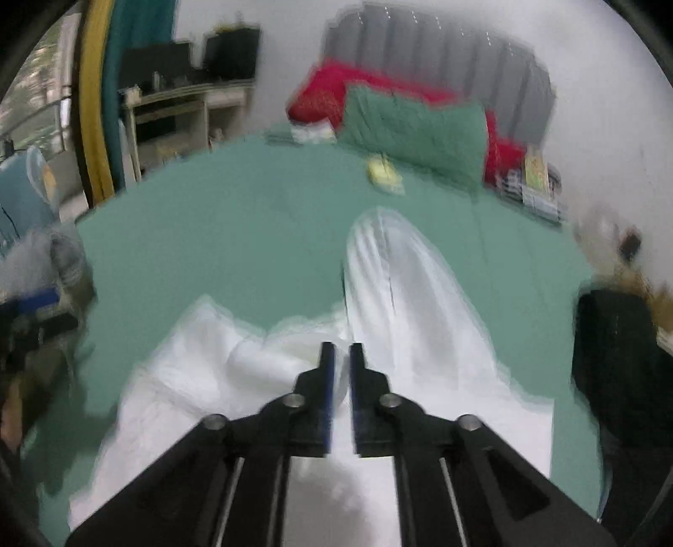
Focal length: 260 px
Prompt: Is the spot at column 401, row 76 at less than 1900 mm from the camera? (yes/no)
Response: Yes.

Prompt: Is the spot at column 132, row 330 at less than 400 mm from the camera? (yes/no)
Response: Yes.

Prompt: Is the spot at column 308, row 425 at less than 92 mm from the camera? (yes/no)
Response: Yes.

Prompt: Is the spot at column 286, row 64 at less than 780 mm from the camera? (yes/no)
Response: No.

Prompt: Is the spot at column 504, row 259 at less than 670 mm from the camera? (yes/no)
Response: Yes.

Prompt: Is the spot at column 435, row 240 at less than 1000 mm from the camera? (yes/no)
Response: Yes.

